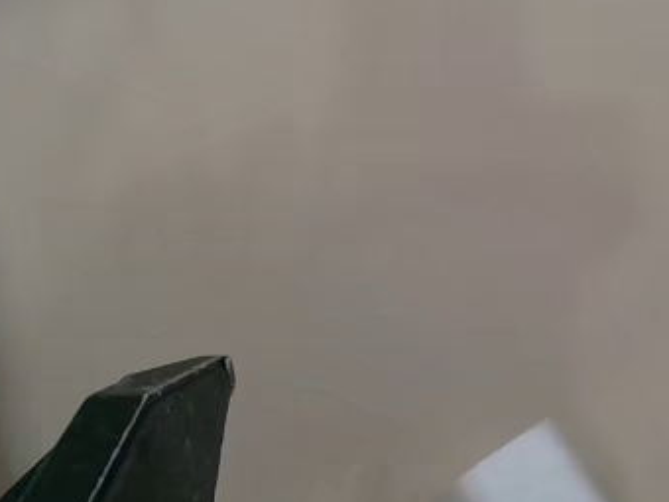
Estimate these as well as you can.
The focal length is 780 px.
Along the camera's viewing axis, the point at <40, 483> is 0.066 m out.
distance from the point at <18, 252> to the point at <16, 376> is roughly 0.031 m
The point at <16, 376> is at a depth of 0.170 m.
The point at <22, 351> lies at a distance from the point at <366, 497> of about 0.082 m.
